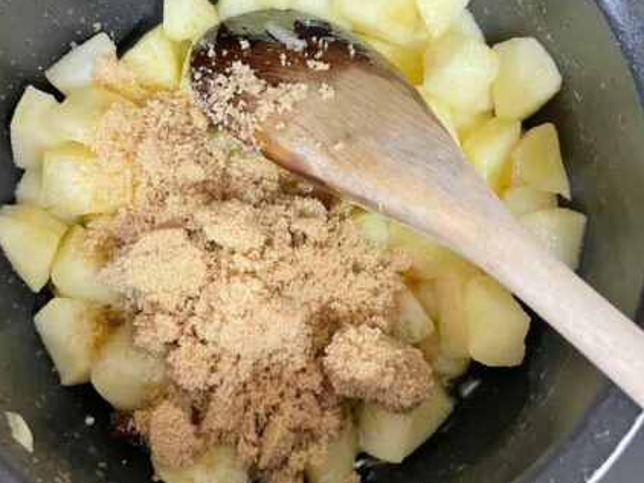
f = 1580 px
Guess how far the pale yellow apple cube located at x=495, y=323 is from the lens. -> 15 in
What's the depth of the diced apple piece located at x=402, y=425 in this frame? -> 15 in
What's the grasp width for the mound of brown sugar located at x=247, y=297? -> 4 in
